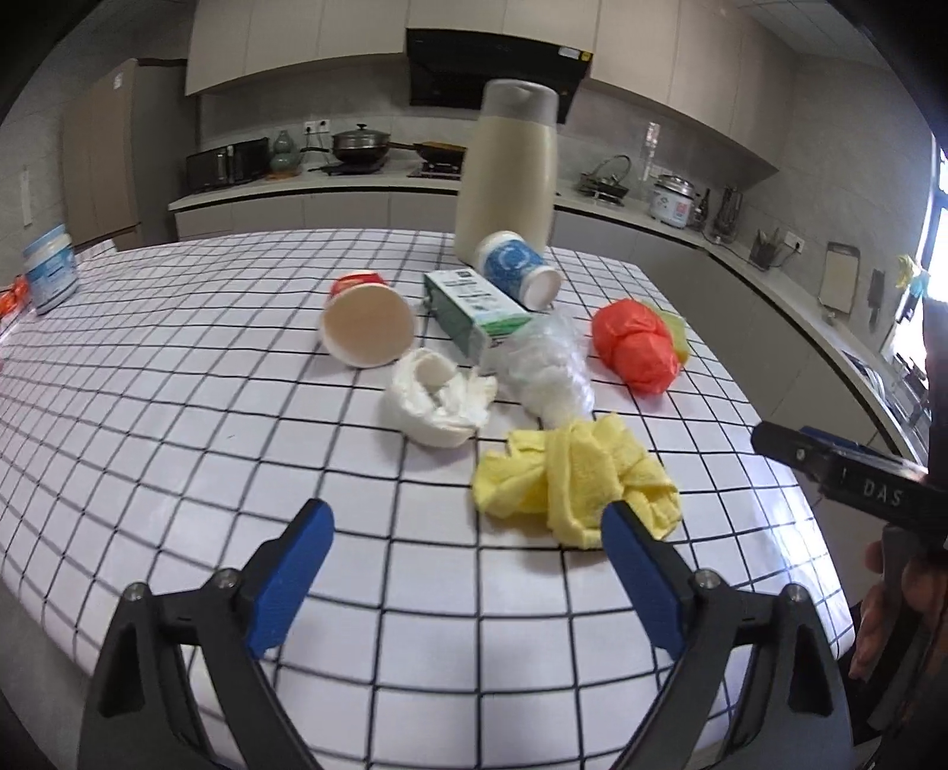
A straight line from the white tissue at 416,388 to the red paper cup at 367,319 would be 8.0 centimetres long.
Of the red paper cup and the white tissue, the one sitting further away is the red paper cup.
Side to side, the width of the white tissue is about 6.3 centimetres.
